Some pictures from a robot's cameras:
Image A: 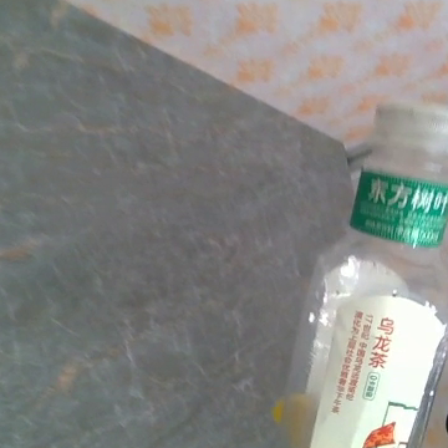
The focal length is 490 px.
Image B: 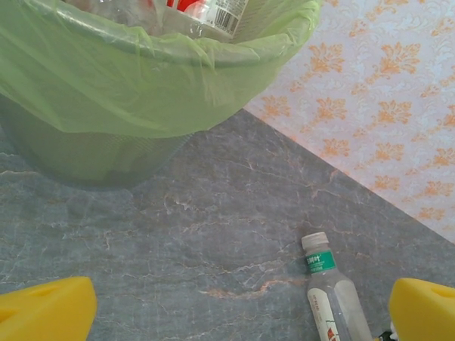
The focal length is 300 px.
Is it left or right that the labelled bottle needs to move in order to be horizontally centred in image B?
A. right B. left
B.
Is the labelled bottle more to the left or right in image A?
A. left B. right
B.
